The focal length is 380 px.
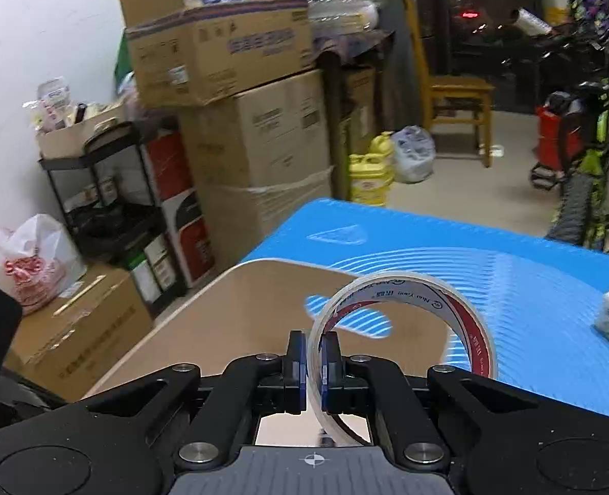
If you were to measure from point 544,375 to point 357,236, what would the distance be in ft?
1.128

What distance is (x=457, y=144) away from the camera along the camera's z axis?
7.135ft

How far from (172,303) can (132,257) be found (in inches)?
9.37

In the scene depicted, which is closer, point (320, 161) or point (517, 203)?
point (320, 161)

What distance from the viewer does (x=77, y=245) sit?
1057mm

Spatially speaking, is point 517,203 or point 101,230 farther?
point 517,203

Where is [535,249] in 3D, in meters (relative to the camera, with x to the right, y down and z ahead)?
(0.340, 0.002, 0.492)

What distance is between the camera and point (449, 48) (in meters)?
2.586

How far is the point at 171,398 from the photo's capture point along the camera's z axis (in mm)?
75

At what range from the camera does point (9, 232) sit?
2.876 ft

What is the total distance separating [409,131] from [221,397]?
1.898 m

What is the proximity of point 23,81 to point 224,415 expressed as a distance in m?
1.366

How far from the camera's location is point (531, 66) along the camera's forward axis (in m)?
2.366

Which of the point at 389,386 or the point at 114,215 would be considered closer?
the point at 389,386

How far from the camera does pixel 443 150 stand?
6.911 feet

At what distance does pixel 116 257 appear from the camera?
3.457ft

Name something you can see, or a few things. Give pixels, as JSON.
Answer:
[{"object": "clear tape roll", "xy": [405, 319]}]

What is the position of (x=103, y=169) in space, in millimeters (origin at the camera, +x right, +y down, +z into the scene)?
(-676, -263, 1145)
